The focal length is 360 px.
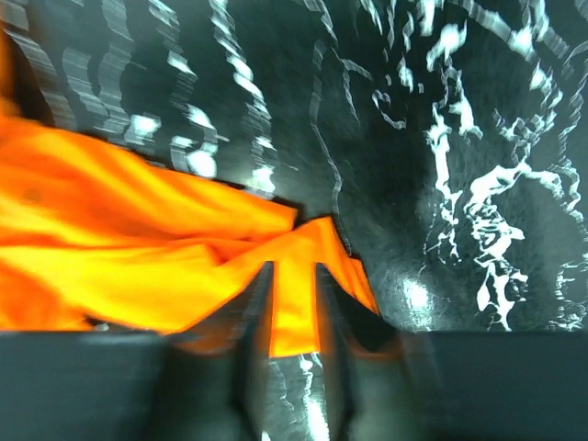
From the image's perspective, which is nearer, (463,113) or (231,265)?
(463,113)

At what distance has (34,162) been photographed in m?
0.242

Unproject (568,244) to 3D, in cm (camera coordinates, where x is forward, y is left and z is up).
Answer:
(19.4, -14.8, -1.1)

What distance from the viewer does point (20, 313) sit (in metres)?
0.260

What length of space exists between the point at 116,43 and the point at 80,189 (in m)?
0.098

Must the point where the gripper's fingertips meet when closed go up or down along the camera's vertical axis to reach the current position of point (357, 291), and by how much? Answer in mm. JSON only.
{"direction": "down", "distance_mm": 22}

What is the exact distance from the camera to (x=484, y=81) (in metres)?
0.184

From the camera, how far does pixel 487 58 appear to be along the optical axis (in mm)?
181

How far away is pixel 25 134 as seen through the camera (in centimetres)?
24.4

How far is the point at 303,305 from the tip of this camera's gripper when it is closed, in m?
0.087

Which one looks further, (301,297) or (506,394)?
(301,297)

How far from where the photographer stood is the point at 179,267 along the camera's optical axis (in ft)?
0.739

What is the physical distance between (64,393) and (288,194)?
0.198 meters

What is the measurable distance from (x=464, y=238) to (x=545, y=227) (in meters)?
0.042

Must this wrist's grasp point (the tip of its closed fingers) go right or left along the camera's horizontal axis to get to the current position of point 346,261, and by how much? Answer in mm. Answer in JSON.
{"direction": "right", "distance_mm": 32}

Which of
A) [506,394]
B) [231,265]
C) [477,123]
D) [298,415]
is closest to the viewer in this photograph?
[506,394]

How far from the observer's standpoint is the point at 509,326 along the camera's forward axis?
0.213 metres

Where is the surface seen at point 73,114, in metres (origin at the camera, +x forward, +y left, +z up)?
(0.249, 0.156, 0.077)

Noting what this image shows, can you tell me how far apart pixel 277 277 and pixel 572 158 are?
0.568 ft

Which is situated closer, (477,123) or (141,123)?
(477,123)

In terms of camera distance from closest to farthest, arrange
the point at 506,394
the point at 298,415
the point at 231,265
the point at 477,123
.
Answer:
the point at 506,394
the point at 477,123
the point at 231,265
the point at 298,415

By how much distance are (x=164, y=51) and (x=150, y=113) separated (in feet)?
0.129

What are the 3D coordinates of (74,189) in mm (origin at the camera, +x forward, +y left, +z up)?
(240, 150, 23)

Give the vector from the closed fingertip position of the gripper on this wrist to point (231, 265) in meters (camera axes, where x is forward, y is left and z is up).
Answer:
(0.073, 0.039, -0.006)

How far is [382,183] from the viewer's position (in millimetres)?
210

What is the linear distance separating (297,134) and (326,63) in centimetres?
4.2

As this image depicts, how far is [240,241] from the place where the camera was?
229 mm
